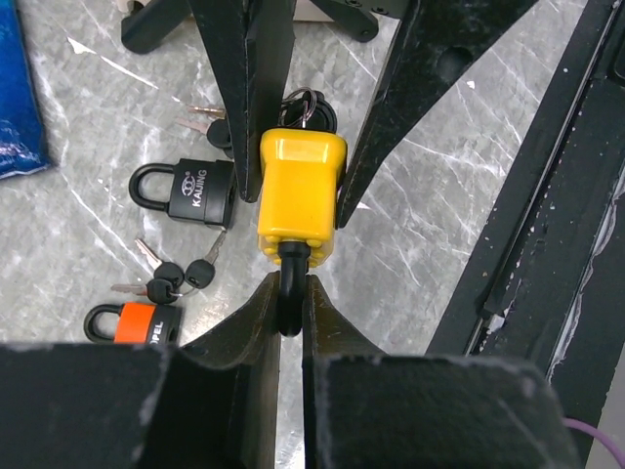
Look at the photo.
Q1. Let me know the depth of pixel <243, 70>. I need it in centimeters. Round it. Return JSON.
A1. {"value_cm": 10}

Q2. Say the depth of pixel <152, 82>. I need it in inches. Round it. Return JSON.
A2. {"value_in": 14}

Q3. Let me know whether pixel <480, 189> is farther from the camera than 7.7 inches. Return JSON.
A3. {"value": true}

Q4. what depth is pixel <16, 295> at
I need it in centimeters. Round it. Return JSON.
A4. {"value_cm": 31}

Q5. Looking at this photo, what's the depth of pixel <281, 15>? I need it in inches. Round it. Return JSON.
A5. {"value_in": 4}

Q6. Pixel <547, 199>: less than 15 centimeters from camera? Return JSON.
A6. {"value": false}

